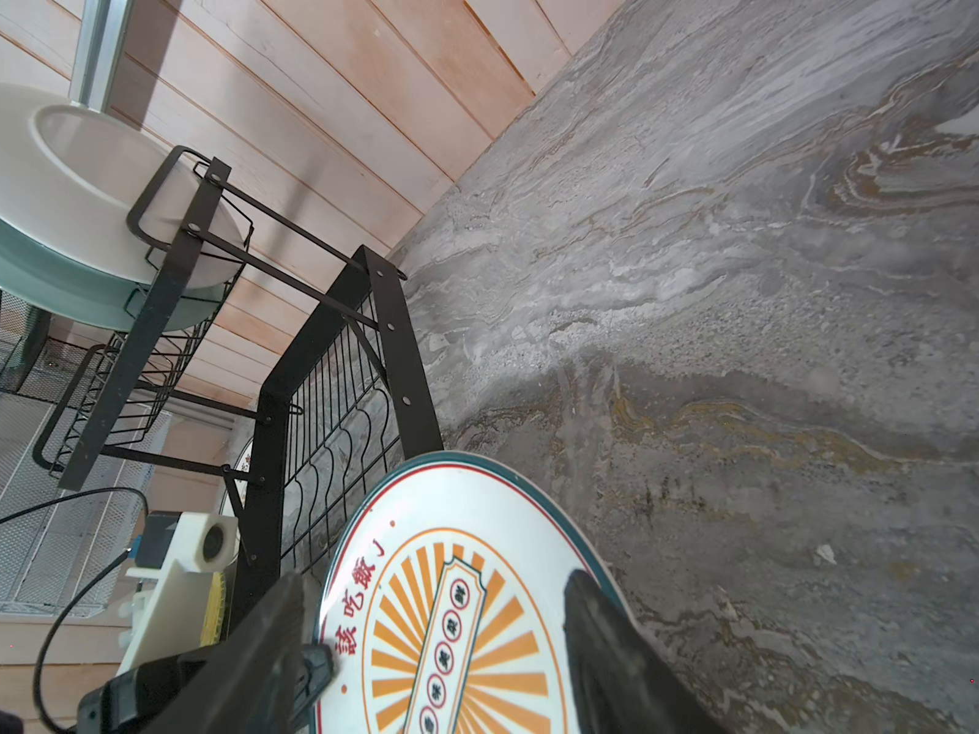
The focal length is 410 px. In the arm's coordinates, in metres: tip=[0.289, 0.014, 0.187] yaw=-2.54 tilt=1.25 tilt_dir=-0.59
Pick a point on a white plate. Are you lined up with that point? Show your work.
White plate: pixel (54, 166)
Where the gripper would land if it went straight down: (710, 628)
Offset right in the image ≈ -0.193 m
Offset up in the image ≈ 0.239 m
Image right, in the arm's axes = (cos(yaw), sin(yaw)) = (cos(-2.54), sin(-2.54)) = (-0.824, -0.566)
Image up, in the arm's axes = (-sin(yaw), cos(yaw)) = (0.566, -0.824)
Move = offset right × image right + offset up × image up = -0.193 × (-0.824, -0.566) + 0.239 × (0.566, -0.824) = (0.294, -0.088) m
Target = tip + move = (0.289, 0.014) + (0.294, -0.088) = (0.583, -0.074) m
Length of the move = √(0.294² + (-0.088)²) = 0.307 m
Lined up (within 0.02 m)? 0.307 ≥ 0.02, so no
